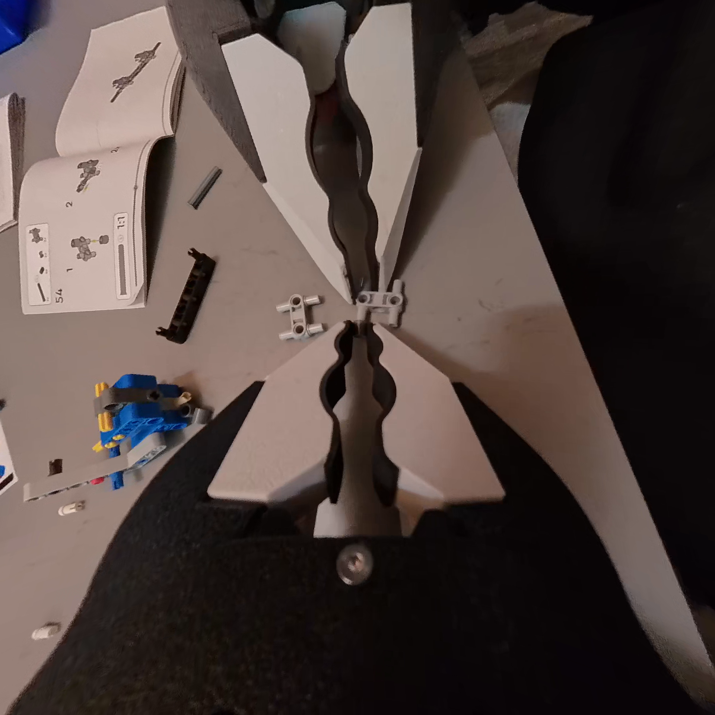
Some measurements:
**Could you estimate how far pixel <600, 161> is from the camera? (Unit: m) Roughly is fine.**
0.14

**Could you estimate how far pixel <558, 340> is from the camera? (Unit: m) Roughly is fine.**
0.13

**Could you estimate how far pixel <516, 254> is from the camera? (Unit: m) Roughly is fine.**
0.15

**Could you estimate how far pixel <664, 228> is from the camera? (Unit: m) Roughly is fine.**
0.12

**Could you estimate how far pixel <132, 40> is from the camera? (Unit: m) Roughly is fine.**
0.25

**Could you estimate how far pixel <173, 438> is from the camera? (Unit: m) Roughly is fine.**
0.17

